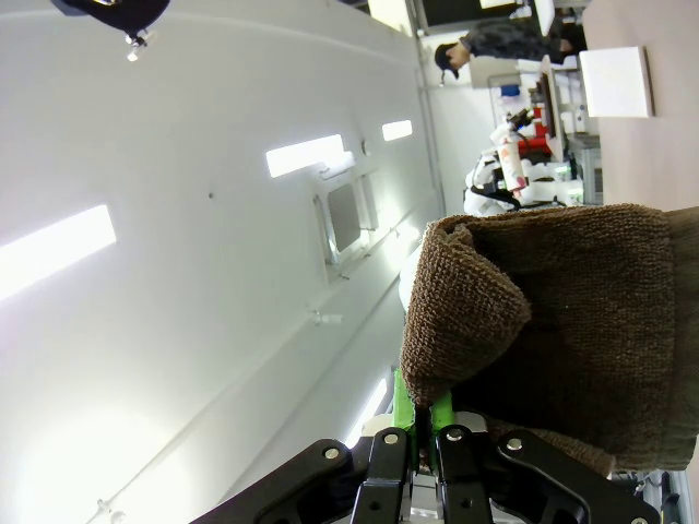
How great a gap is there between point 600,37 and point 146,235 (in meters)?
1.85

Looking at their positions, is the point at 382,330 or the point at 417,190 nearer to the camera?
the point at 382,330

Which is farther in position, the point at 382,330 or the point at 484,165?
the point at 382,330

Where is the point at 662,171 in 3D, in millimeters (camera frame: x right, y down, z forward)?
(448, -144, 417)

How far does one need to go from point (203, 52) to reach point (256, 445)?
2367 mm

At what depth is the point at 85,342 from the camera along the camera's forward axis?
140.0 centimetres

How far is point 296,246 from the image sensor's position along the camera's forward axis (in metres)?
2.78

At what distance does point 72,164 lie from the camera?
1.33 metres

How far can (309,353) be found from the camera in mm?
2858

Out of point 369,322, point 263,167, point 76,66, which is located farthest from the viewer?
point 369,322

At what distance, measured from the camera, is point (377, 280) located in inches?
154.65

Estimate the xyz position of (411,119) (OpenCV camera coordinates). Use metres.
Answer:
(0.927, -2.125, 5.141)

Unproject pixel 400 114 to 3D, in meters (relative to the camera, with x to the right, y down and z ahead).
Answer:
(0.719, -2.035, 4.752)

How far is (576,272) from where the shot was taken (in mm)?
115

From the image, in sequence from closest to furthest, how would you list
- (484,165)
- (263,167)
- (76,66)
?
(484,165), (76,66), (263,167)

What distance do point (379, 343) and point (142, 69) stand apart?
3.20 m

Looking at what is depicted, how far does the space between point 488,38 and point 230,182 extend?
1850mm

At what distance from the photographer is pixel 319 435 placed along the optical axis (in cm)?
291.5

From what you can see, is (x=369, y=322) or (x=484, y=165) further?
(x=369, y=322)

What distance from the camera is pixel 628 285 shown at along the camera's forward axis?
0.11 metres

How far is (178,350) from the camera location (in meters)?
1.85

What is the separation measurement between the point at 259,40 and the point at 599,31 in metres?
2.35

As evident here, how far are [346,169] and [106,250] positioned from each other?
2351 millimetres
